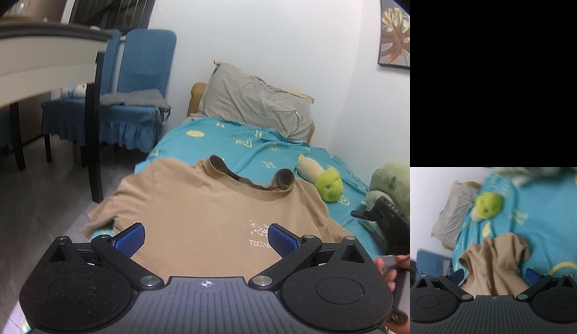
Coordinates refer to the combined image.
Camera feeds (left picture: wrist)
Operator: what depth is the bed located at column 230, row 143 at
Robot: The camera is 0.723 metres from the bed located at column 230, row 143.
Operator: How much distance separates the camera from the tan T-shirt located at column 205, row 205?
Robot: Looks like 0.362 metres.
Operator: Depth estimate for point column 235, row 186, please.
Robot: The depth is 0.433 metres.
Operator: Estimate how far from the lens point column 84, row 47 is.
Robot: It's about 0.407 metres away.
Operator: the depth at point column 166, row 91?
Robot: Depth: 1.194 metres.
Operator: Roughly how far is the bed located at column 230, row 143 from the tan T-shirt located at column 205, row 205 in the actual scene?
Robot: Roughly 0.415 metres in a straight line.
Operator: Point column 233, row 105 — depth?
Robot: 1.003 metres from the camera.
